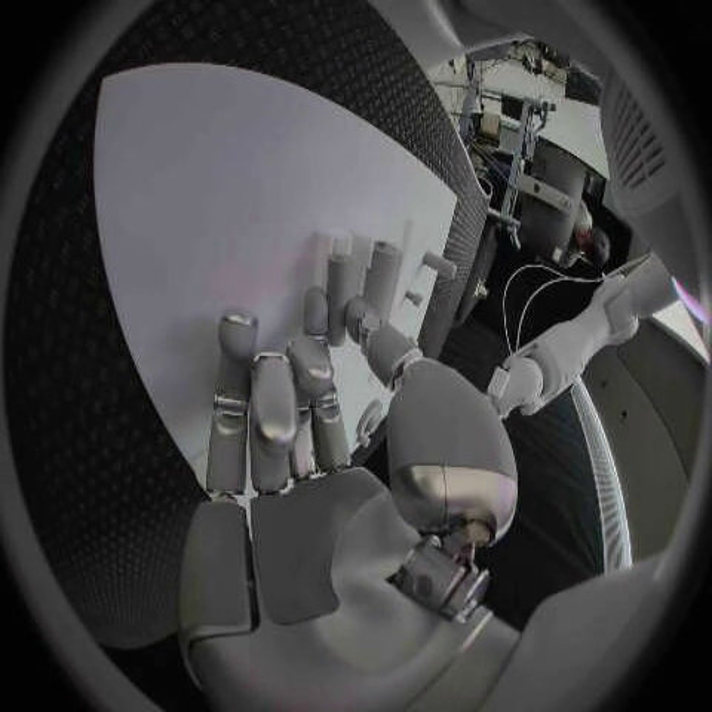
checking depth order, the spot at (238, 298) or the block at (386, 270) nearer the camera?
the spot at (238, 298)
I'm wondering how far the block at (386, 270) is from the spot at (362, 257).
roughly 1.0 in
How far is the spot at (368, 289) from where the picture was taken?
roughly 6.0 in
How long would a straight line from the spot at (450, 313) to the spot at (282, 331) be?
roughly 23.7 in
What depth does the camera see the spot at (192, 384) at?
roughly 3.7 in
